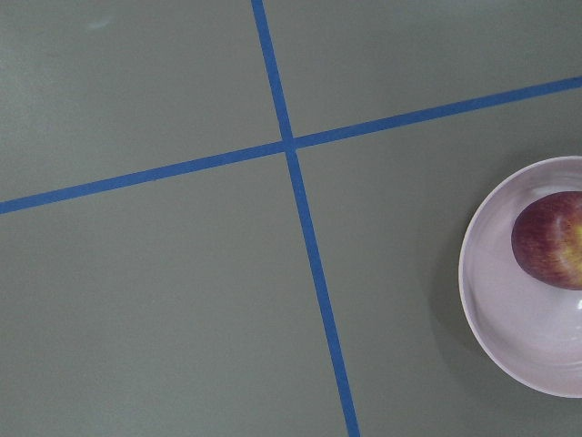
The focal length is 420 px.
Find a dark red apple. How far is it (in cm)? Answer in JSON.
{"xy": [546, 236], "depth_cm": 31.2}
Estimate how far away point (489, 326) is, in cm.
36.4
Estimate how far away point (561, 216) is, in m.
0.310
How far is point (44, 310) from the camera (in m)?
0.369
